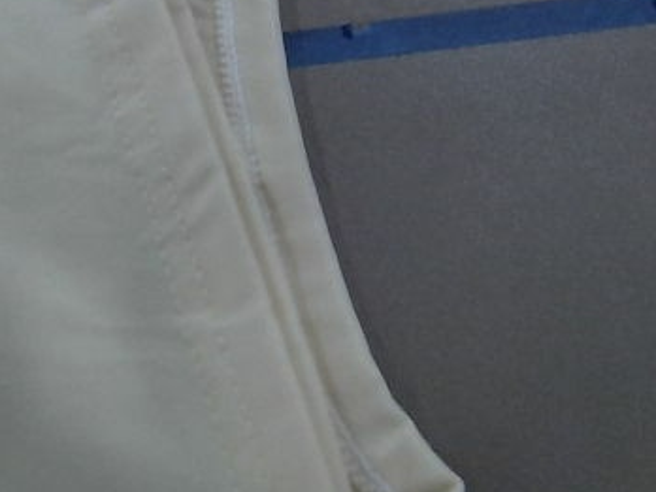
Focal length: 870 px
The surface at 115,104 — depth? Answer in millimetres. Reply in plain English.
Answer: About 195 mm from the camera.
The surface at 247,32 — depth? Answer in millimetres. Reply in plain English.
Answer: About 206 mm.
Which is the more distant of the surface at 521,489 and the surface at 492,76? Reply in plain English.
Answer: The surface at 492,76 lies farther out.
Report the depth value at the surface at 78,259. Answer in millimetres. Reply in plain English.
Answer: Somewhere near 184 mm.
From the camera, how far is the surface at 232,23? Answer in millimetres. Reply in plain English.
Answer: Around 207 mm.
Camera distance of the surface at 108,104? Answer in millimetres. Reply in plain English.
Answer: Roughly 196 mm.
